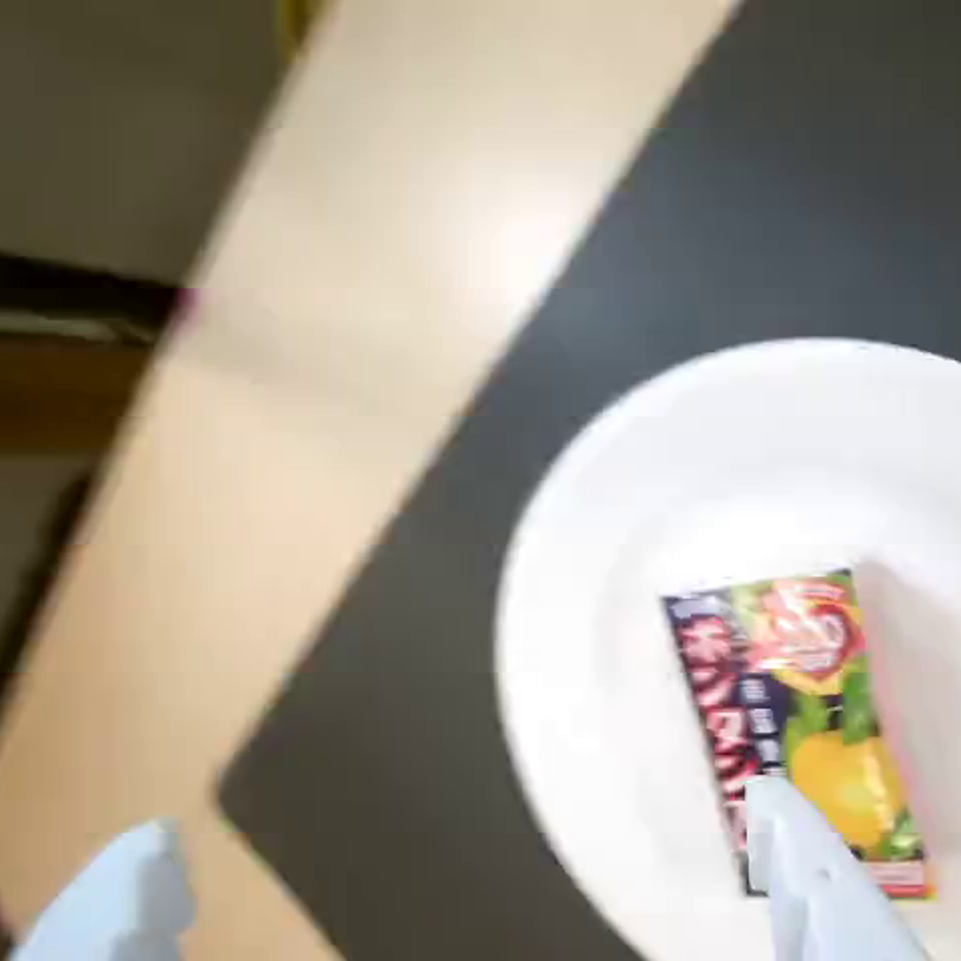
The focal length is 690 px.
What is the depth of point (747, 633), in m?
0.202
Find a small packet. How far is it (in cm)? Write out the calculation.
Location: (769, 649)
Endpoints: (715, 769), (877, 725)
Size in the image = √((877 − 715)² + (769 − 725)²) = 168 px
Actual size ≈ 4.8 cm
Distance from the camera = focal length × actual size ÷ size in the image = 690 × 4.8 ÷ 168 = 19.7 cm
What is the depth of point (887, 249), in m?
0.197
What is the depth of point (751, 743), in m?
0.202
